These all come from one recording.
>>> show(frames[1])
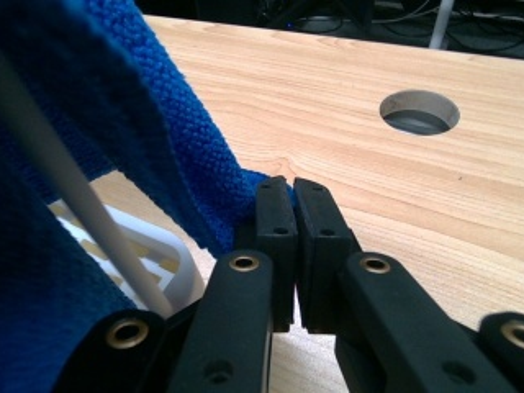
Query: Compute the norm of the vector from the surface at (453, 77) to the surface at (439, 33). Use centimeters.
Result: 126.6 cm
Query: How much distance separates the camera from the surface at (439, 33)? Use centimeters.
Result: 129.7 cm
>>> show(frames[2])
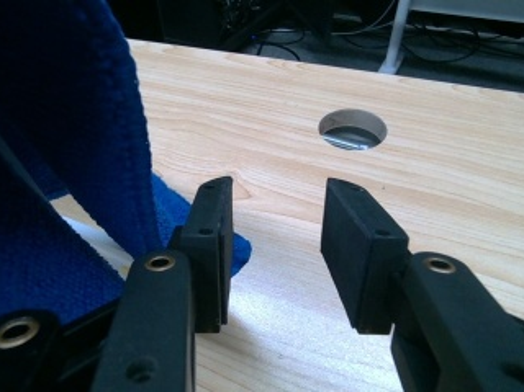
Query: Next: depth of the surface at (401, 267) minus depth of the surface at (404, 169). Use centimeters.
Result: -16.2 cm
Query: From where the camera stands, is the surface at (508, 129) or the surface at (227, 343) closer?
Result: the surface at (227, 343)
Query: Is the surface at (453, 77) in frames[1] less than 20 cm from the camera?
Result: no
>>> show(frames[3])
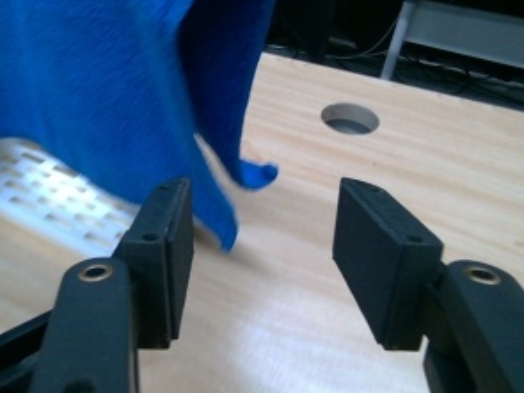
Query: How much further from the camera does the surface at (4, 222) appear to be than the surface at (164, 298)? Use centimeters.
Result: 15.9 cm
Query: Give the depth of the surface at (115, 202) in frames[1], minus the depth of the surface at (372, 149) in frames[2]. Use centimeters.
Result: -3.5 cm
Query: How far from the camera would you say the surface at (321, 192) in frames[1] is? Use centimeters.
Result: 10.3 cm
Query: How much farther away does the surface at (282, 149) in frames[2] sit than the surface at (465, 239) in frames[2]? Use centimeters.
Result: 6.0 cm
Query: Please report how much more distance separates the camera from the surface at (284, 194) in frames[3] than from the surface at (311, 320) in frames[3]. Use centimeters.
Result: 6.7 cm
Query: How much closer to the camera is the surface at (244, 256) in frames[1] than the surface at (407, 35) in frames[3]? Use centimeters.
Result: 137.7 cm
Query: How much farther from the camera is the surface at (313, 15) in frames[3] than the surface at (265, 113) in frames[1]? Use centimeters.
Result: 129.0 cm
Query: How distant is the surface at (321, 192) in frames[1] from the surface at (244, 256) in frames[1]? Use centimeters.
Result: 3.9 cm
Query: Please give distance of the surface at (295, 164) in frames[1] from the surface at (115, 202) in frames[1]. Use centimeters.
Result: 11.3 cm
